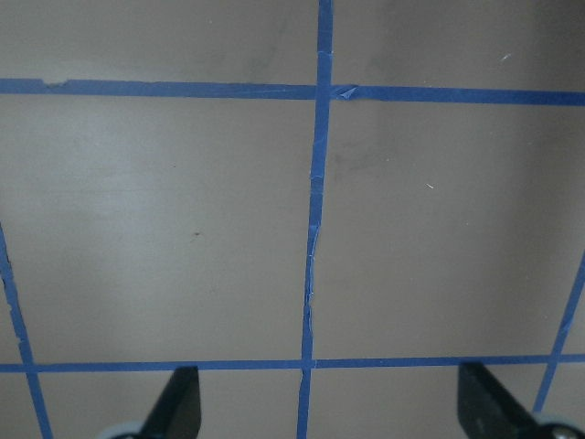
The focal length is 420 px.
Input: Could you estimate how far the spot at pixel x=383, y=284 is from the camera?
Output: Approx. 0.358 m
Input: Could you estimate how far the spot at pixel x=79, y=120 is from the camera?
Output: Approx. 0.292 m
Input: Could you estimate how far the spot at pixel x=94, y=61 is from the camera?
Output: Approx. 0.279 m
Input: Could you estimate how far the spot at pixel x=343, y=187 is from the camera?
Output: Approx. 0.323 m
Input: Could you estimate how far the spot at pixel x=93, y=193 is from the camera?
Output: Approx. 0.312 m
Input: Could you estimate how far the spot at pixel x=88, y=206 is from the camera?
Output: Approx. 0.316 m
